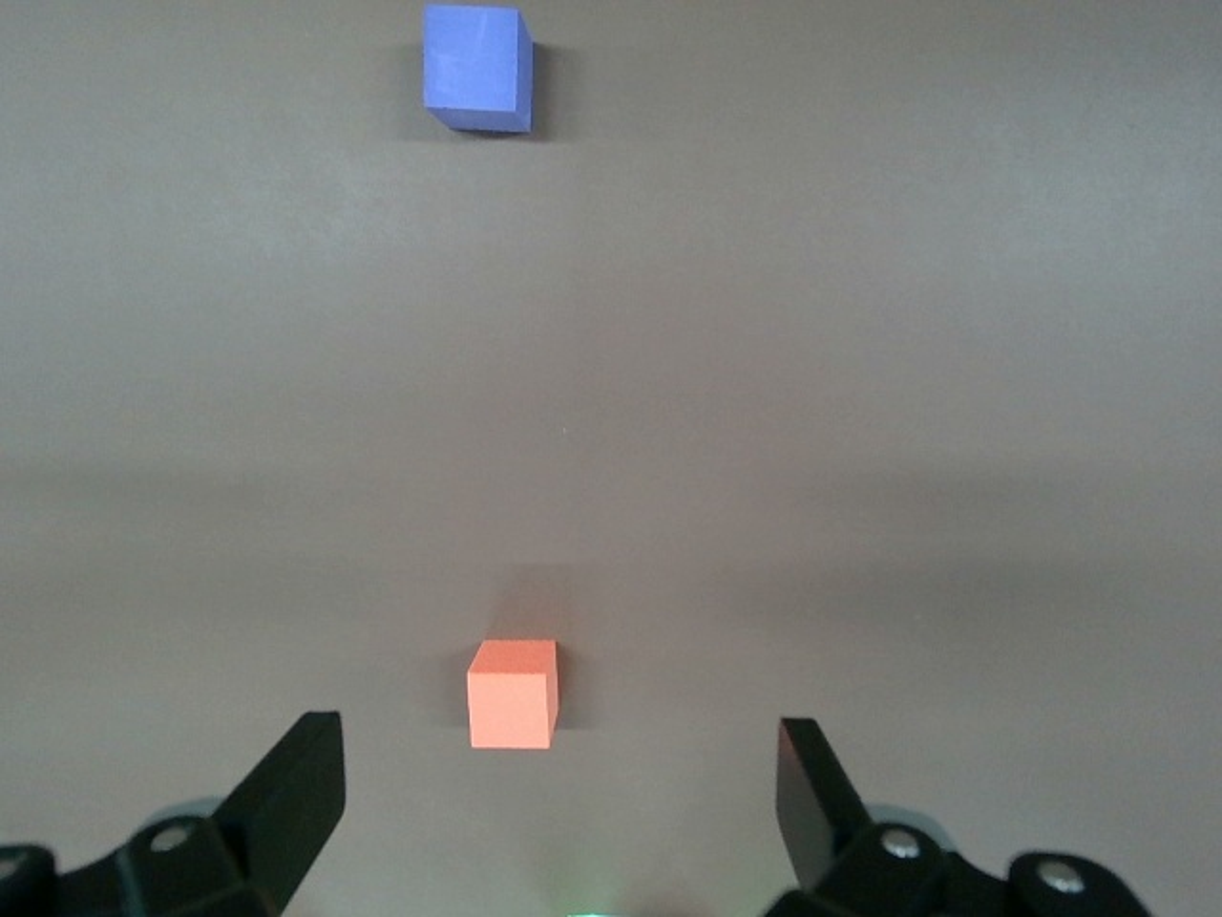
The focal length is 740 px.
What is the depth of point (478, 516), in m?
0.587
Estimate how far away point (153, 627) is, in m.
0.616
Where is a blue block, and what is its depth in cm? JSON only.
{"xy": [478, 46], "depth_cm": 45.9}
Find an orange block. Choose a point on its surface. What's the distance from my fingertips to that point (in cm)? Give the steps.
Where the fingertips would meet: pixel (567, 730), depth ≈ 16.4 cm
Orange block: pixel (510, 677), depth ≈ 55.6 cm
Forward = object depth − fingertip depth = 55.6 − 16.4 = 39.2 cm
Right of the fingertips ≈ -6.8 cm
Down from the fingertips ≈ 10.3 cm
Total distance = √(forward² + right² + down²) = √(39.2² + (-6.8)² + 10.3²) = 41.1 cm
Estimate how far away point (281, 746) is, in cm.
13.4
